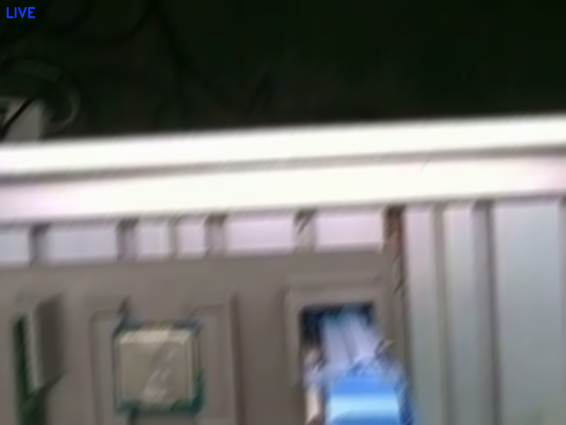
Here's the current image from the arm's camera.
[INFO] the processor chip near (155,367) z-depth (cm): 29
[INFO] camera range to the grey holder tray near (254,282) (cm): 30
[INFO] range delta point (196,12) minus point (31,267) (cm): 83
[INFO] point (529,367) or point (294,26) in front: point (529,367)
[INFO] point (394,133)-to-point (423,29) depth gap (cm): 82
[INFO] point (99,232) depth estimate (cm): 31
